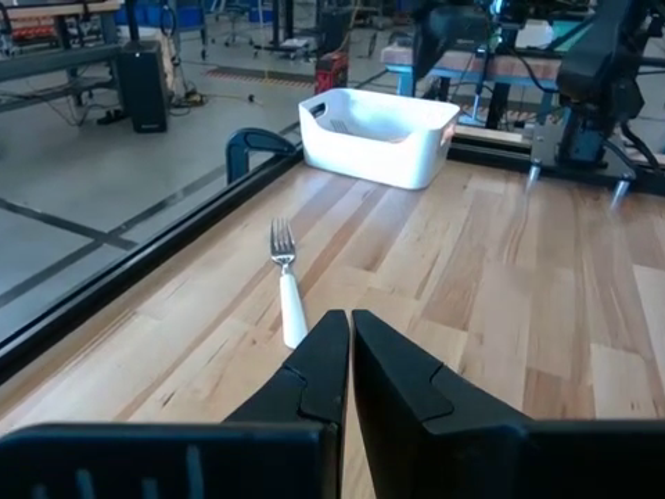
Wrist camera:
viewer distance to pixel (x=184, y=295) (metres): 0.38
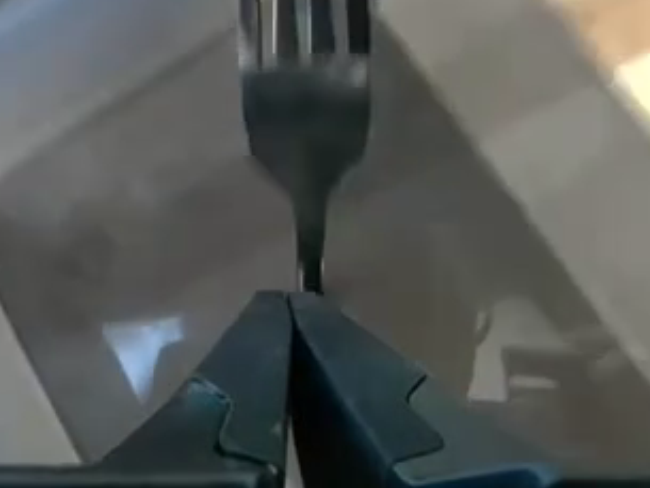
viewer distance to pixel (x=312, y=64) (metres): 0.11
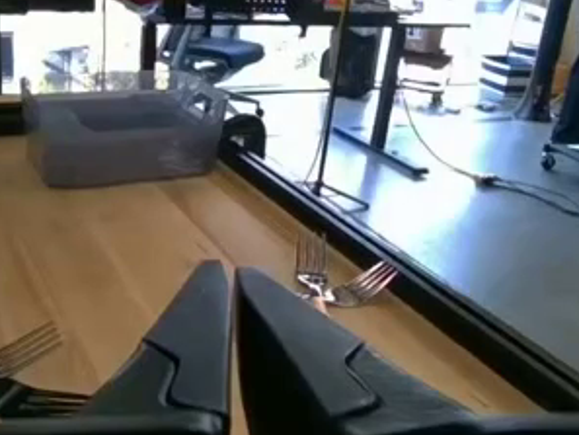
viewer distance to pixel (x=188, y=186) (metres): 0.63
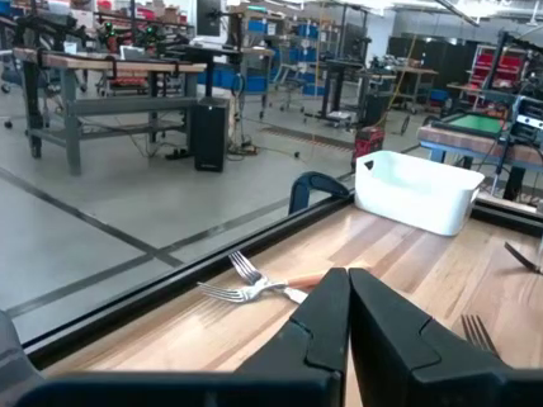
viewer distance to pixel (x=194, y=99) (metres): 3.90
